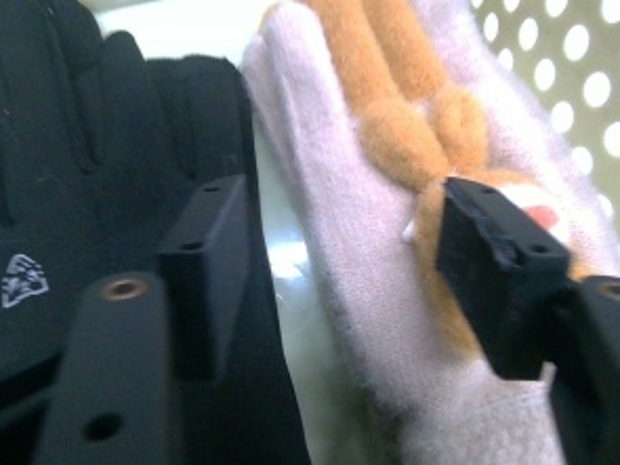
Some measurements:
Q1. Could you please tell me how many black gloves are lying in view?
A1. There is one black glove.

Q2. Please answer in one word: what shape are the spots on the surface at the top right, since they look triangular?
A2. Round

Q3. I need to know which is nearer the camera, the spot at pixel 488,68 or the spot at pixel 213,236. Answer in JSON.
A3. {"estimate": "spot at pixel 213,236"}

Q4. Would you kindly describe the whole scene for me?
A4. A black glove with a small white mark lies on the left of a pale, shiny surface, next to a fuzzy pink fabric item with orange plush-like shapes on it. An olive-coloured surface with white dots is visible at the top right. Dark, blurry gripper fingers reach in from the bottom of the view.

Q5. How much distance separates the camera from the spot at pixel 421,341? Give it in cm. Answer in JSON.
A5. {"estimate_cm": 11.4}

